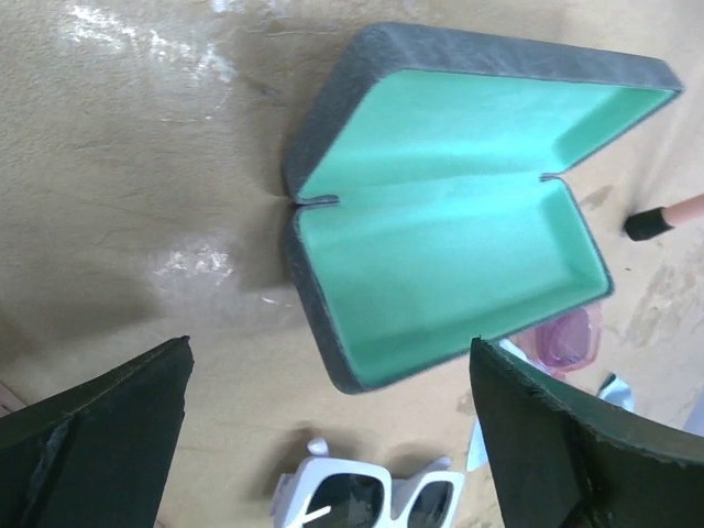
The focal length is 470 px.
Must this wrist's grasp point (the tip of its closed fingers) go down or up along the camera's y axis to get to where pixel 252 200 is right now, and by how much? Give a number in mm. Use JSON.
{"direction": "up", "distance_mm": 47}

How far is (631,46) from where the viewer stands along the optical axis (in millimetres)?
258

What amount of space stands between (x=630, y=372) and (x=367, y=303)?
411 mm

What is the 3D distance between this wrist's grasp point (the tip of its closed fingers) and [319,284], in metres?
0.021

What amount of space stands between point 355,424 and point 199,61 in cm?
18.3

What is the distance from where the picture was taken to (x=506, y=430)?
11.3 centimetres

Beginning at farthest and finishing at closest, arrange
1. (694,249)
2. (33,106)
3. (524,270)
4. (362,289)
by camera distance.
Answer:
(694,249) > (524,270) > (362,289) > (33,106)

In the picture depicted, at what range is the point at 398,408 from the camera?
261 millimetres

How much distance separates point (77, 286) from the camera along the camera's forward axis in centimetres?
14.2

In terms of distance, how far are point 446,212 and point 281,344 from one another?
0.298 ft

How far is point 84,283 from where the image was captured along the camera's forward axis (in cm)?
14.3

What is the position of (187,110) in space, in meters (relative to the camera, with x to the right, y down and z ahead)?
(-0.049, -0.046, 0.142)

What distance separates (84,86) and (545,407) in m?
0.136

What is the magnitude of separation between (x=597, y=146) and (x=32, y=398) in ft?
0.823

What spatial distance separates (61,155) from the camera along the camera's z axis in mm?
128

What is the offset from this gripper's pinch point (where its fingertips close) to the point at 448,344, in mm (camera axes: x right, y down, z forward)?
(42, 4, 26)

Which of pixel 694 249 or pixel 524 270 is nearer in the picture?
pixel 524 270

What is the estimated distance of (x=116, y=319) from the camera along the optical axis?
0.153 metres

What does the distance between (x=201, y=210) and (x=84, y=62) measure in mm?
52

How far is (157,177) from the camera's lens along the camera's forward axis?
144 millimetres

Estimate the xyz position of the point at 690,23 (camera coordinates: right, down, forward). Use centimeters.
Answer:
(20.6, -14.6, 28.5)

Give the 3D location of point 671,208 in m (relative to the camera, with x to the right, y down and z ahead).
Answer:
(0.212, -0.037, 0.310)

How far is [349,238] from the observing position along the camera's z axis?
0.178 m

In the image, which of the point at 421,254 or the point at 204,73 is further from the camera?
the point at 421,254

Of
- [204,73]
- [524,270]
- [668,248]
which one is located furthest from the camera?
[668,248]

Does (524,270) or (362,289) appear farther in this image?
(524,270)

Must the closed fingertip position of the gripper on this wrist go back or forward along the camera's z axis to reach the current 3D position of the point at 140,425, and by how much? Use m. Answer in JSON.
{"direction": "back", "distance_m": 0.038}
